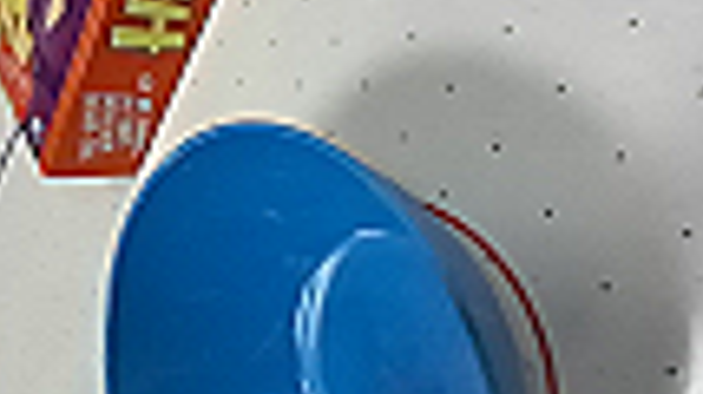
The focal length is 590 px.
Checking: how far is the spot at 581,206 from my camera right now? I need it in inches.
roughly 6.2 in

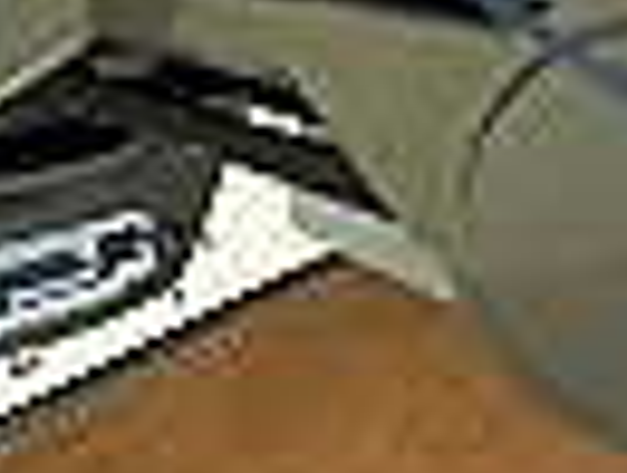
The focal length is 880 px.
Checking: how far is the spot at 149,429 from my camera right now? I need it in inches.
roughly 50.0 in

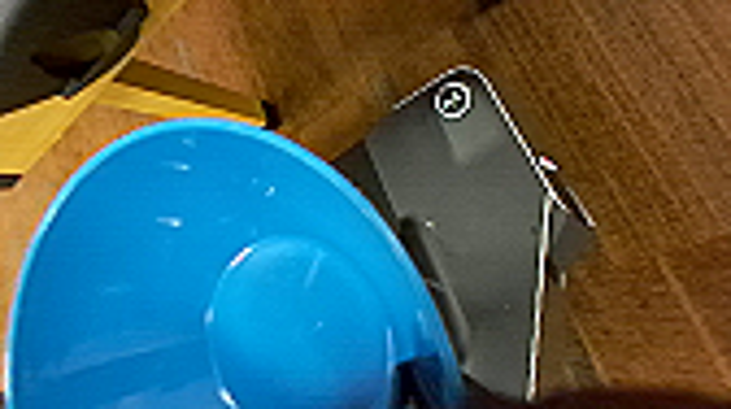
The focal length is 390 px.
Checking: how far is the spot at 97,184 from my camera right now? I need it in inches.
roughly 5.8 in

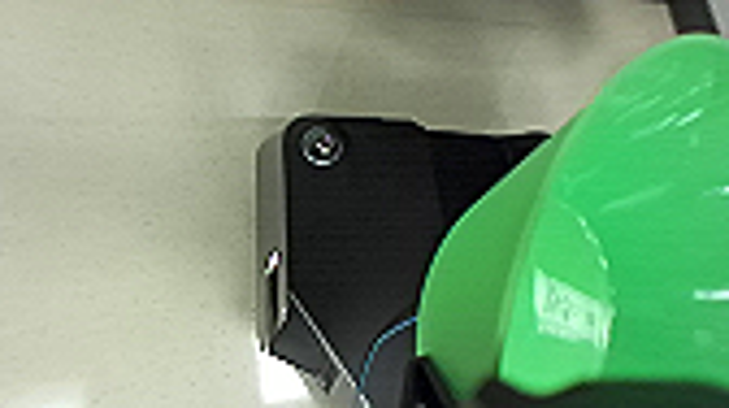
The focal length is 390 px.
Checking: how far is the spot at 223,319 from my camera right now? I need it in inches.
roughly 28.8 in

